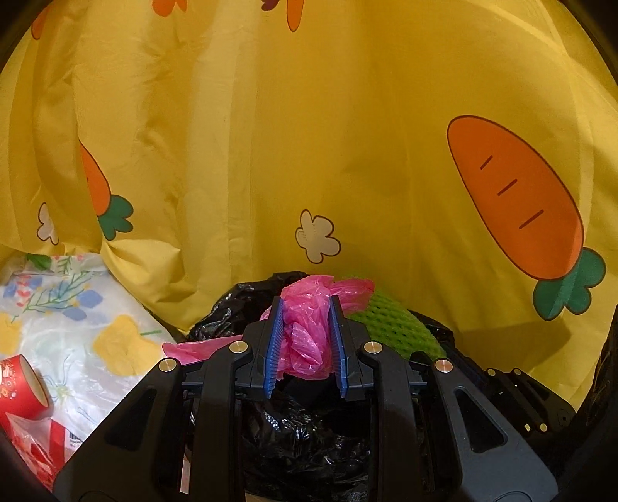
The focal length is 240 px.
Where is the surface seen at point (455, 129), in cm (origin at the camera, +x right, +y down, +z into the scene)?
(11.5, -8.9, 13.7)

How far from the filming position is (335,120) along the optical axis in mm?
194

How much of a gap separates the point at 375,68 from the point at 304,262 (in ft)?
0.775

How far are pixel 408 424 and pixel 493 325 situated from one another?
0.186m

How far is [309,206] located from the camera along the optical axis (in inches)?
10.02

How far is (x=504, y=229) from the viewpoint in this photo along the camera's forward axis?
0.403 ft

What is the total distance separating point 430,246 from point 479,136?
0.135 metres

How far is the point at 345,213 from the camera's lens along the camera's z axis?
0.239 meters

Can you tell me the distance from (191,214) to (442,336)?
1.086ft

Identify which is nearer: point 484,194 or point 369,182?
point 484,194

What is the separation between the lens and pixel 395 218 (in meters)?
0.239

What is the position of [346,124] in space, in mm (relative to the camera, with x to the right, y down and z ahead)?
(37, -111, 193)

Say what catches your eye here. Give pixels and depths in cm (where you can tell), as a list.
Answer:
- yellow carrot-print curtain (348, 135): 19.8 cm
- white tablecloth (77, 317)

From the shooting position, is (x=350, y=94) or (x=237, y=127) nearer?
(x=350, y=94)

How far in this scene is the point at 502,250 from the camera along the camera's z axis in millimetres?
129

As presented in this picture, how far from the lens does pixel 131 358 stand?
0.164m

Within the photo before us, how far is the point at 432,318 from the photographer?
24.7 cm

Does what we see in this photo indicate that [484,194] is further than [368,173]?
No
